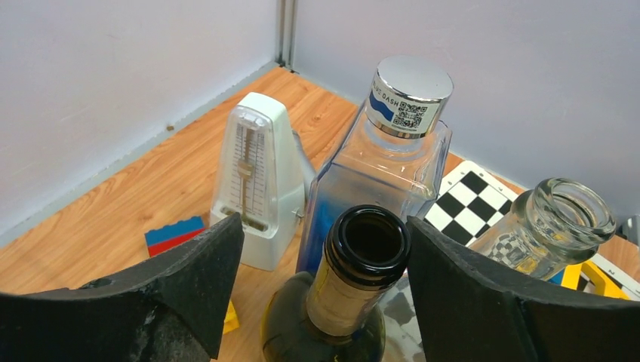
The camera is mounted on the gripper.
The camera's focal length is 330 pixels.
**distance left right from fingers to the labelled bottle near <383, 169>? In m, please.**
0.027 m right.

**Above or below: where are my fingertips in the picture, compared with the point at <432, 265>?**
Above.

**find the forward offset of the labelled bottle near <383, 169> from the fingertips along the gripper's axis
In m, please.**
0.016 m.

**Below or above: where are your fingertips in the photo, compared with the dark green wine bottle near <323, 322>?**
Above.

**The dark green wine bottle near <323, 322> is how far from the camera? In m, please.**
0.137 m.

